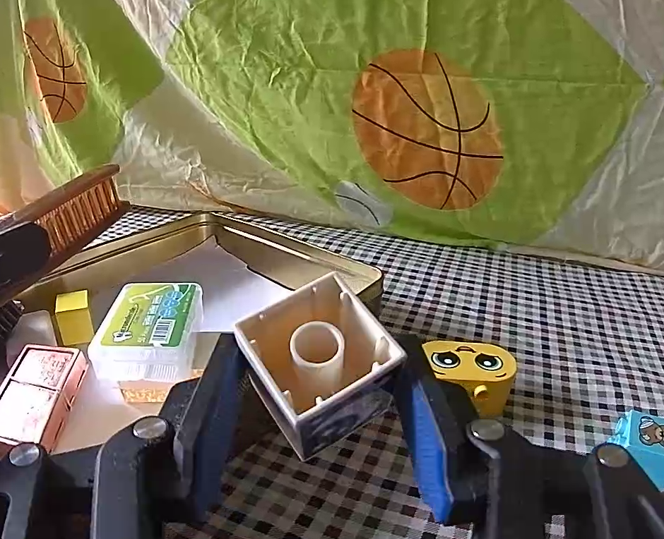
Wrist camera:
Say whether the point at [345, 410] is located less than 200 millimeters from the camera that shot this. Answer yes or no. Yes.
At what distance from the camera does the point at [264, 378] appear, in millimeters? The point at [264, 378] has a depth from the camera of 94 millimeters.
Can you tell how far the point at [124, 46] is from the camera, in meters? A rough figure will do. In this image, the depth of the point at [124, 46] is roughly 0.45 meters.
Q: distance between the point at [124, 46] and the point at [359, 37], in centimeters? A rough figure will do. The actual distance between the point at [124, 46] and the point at [359, 37] is close to 31 centimeters.
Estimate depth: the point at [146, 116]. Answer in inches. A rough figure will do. The point at [146, 116] has a depth from the camera of 19 inches.
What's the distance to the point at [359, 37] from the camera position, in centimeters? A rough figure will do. Relative to the camera, the point at [359, 37] sits at a depth of 37 centimeters.
